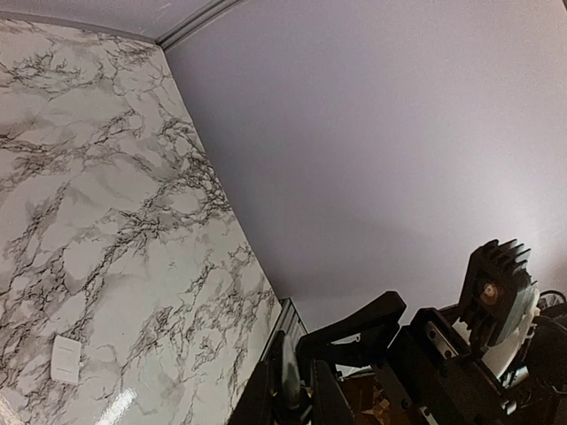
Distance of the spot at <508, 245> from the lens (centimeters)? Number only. 12.1
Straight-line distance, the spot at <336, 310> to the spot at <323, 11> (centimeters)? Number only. 70.7
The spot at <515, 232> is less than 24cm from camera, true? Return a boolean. False
